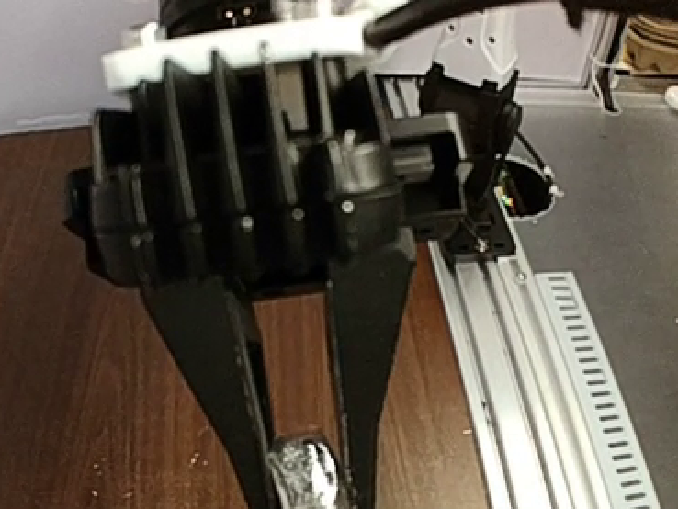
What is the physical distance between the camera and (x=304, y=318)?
50.8 cm

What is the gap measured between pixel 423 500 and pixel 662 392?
22.4 cm

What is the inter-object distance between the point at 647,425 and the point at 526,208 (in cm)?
25.3

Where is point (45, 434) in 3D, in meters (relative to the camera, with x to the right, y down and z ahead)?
(-0.222, 0.137, 0.419)

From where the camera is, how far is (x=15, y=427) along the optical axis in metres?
0.42

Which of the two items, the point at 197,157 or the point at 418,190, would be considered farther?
the point at 418,190

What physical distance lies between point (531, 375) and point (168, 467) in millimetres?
287

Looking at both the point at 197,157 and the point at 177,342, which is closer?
the point at 197,157

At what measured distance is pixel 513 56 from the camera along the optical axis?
1.577ft

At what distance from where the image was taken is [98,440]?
42.0cm

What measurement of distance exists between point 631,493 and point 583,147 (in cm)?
41.7

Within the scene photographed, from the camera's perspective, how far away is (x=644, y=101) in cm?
76.4

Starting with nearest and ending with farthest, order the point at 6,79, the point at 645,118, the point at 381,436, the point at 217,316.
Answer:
the point at 217,316 → the point at 381,436 → the point at 6,79 → the point at 645,118

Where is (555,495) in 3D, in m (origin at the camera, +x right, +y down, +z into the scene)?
(0.155, 0.171, 0.401)

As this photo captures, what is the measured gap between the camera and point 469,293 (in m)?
0.53

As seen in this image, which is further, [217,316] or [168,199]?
[217,316]

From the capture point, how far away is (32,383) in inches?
17.67

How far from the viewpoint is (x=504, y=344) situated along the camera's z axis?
1.619ft

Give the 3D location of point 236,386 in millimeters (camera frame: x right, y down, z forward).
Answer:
(-23, 30, 136)

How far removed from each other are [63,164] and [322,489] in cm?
61.0

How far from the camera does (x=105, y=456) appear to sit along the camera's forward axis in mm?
411

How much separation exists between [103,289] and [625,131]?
62.7 cm

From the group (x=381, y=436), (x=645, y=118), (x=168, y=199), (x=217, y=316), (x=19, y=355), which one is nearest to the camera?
(x=168, y=199)
